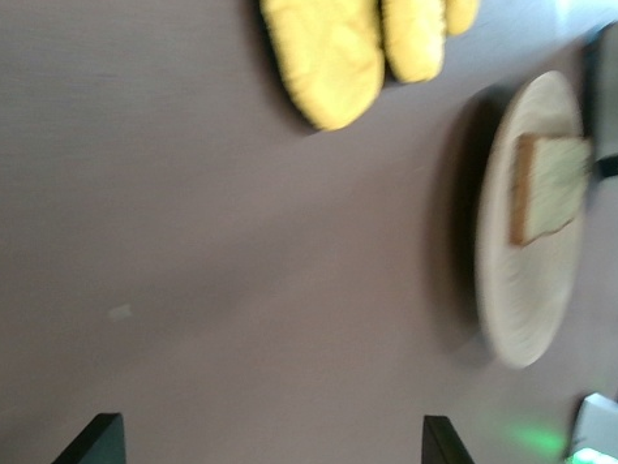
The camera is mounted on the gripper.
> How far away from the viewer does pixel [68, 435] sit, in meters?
0.21 m
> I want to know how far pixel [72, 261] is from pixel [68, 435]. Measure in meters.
0.07 m
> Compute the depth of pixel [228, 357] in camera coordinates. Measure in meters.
0.27 m
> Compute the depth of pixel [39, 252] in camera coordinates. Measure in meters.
0.19 m
